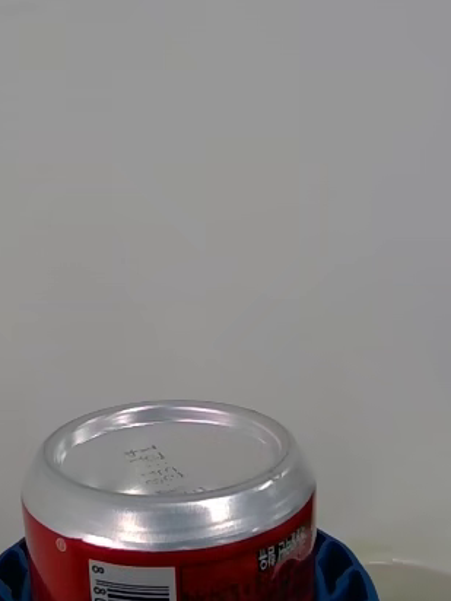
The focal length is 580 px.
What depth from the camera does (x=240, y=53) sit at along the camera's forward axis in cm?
25.1

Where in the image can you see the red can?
(168, 555)

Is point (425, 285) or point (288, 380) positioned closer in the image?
point (288, 380)

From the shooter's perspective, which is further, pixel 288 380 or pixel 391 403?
pixel 391 403

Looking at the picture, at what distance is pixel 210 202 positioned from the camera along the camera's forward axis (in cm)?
25.9

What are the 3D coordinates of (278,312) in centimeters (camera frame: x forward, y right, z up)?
(29.9, 2.7, -0.7)

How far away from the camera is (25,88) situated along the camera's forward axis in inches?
7.87

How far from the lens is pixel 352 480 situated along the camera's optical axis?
374 millimetres

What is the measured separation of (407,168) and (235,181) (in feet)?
0.392

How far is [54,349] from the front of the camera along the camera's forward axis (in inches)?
8.71

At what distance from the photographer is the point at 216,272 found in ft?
0.882

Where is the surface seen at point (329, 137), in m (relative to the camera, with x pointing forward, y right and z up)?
(0.293, 0.050, 0.079)

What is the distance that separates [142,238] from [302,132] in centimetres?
9.8

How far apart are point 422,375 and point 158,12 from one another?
0.279 meters

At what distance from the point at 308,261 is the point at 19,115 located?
161 mm

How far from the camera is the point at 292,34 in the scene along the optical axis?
0.266 m

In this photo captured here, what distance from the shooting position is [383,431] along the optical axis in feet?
1.250

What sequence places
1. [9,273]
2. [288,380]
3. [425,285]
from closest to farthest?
[9,273] → [288,380] → [425,285]
